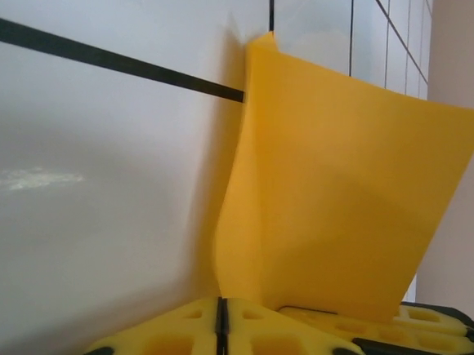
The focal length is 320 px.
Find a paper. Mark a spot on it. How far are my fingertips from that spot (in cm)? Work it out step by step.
Where the fingertips would meet: at (222, 312), depth ≈ 9.4 cm
Paper: at (348, 165), depth ≈ 11.0 cm
Ahead = object depth − fingertip depth = 11.0 − 9.4 = 1.6 cm
Right of the fingertips ≈ 4.3 cm
Down from the fingertips ≈ -4.4 cm
Straight-line distance = √(ahead² + right² + down²) = √(1.6² + 4.3² + (-4.4)²) = 6.4 cm
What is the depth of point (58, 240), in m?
0.066
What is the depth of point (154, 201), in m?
0.085
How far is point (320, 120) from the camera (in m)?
0.108
